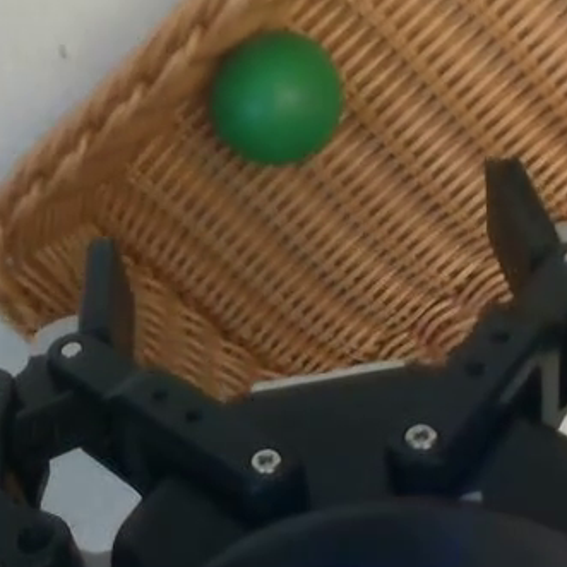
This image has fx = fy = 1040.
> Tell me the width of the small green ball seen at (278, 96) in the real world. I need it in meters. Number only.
0.044
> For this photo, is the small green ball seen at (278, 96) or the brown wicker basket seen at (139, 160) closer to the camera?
small green ball
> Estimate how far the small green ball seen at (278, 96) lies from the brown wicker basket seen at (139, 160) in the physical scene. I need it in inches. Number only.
3.0
